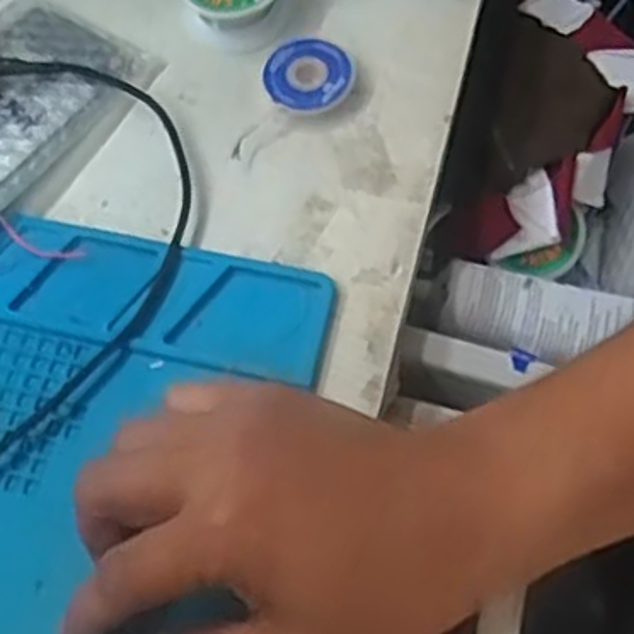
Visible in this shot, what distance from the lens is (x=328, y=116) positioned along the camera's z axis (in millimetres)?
458

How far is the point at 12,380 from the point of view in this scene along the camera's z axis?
1.358 ft

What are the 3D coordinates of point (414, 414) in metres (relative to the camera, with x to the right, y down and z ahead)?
(0.041, 0.040, 0.430)

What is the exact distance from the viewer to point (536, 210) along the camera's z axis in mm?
491

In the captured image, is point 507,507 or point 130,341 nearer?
point 507,507

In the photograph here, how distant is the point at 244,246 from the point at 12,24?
174mm

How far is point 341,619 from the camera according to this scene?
1.063 feet

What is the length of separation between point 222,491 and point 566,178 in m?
0.262

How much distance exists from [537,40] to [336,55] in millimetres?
133

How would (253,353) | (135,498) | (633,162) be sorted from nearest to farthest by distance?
(135,498)
(253,353)
(633,162)

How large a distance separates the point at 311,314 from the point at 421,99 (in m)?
0.120

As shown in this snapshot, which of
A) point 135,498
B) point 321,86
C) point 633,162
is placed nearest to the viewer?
point 135,498

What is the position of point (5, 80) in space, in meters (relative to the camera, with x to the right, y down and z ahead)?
(-0.148, -0.112, 0.457)

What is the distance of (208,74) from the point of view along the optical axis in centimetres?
46.7

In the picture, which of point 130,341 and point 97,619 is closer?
point 97,619

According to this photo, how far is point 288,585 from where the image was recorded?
12.45 inches

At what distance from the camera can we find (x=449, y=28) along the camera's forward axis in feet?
1.559

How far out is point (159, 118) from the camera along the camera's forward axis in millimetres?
455

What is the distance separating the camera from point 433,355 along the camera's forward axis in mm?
438

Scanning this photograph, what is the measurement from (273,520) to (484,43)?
0.307 metres

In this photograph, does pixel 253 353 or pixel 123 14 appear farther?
pixel 123 14

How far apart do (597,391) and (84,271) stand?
0.216 meters

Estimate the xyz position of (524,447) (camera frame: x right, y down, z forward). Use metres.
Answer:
(0.070, 0.043, 0.350)
